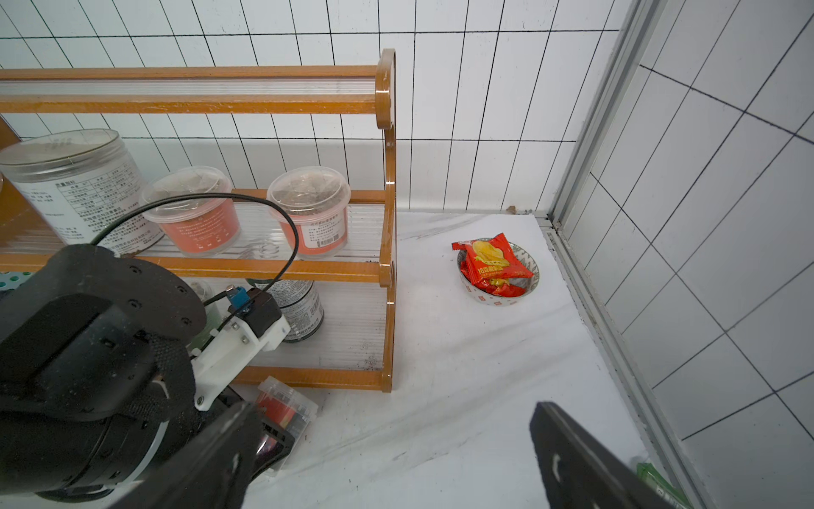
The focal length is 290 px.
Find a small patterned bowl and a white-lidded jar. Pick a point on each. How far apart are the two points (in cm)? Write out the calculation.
Small patterned bowl: at (484, 297), depth ≈ 40.3 cm
White-lidded jar: at (312, 191), depth ≈ 27.1 cm
Gap across the image ≈ 23.4 cm
Depth gap = 40.3 - 27.1 = 13.2 cm
Total distance = sqrt(gap across the image^2 + depth gap^2) = sqrt(23.4^2 + 13.2^2) = 26.9 cm
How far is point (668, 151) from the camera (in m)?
0.37
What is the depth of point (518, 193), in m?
0.62
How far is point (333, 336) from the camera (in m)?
0.41
